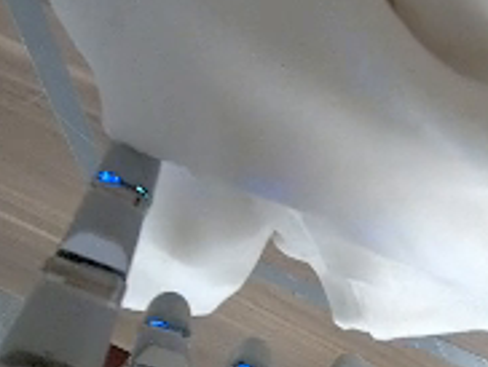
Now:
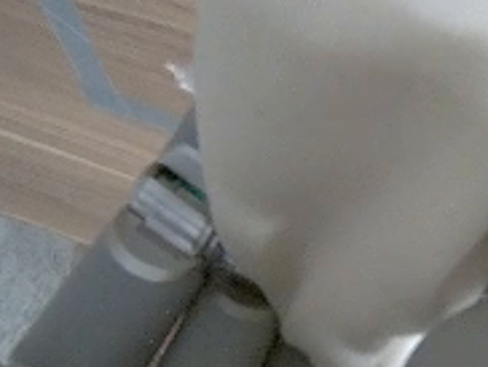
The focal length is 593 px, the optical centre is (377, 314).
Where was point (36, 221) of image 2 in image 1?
[26, 297]
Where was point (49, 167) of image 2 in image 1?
[45, 251]
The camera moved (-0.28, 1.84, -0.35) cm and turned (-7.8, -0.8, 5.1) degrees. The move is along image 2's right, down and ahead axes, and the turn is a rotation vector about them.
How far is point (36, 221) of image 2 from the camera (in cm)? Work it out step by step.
Match in image 1: (26, 297)
Lens distortion: small, but non-square pixels can throw off triangulation
Estimated depth ≈ 53.3 cm
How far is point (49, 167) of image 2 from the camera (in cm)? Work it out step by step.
Match in image 1: (45, 251)
Lens distortion: small, but non-square pixels can throw off triangulation
Estimated depth ≈ 42.5 cm
